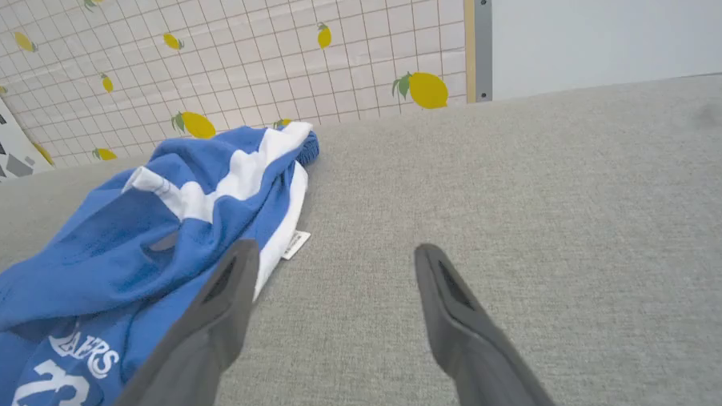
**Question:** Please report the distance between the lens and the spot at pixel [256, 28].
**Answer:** 84.9 cm

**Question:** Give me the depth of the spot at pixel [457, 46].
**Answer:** 83.0 cm

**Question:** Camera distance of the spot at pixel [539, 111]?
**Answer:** 36.9 cm

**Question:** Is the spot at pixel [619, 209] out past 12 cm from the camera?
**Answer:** Yes

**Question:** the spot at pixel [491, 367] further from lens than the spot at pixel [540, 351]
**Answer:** No

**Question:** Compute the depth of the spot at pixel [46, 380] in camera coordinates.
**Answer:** 17.3 cm

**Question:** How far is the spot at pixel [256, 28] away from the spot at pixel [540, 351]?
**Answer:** 86.3 cm

